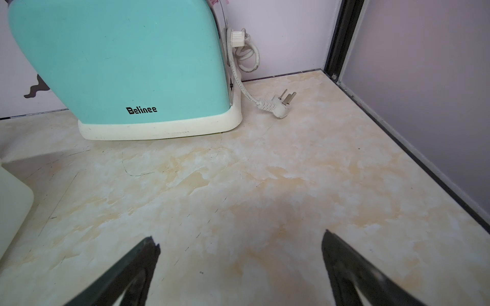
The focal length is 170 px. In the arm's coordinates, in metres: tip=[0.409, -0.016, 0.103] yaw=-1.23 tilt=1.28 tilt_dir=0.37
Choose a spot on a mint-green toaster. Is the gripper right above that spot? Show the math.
Mint-green toaster: pixel (127, 60)
Spot straight below the gripper: (249, 284)
Gap right in the picture ≈ -0.139 m
Gap up in the picture ≈ 0.189 m
Picture right, in the arm's axes = (cos(yaw), sin(yaw)) = (cos(-1.23), sin(-1.23)) = (0.334, -0.942)
Picture up, in the arm's axes = (-sin(yaw), cos(yaw)) = (0.942, 0.334)
Move = gap right × picture right + gap up × picture up = -0.139 × (0.334, -0.942) + 0.189 × (0.942, 0.334) = (0.132, 0.194) m
New position = tip + move = (0.409, -0.016) + (0.132, 0.194) = (0.541, 0.178) m
Distance to move = √(0.132² + 0.194²) = 0.235 m
Lined up (within 0.02 m)? 0.235 ≥ 0.02, so no
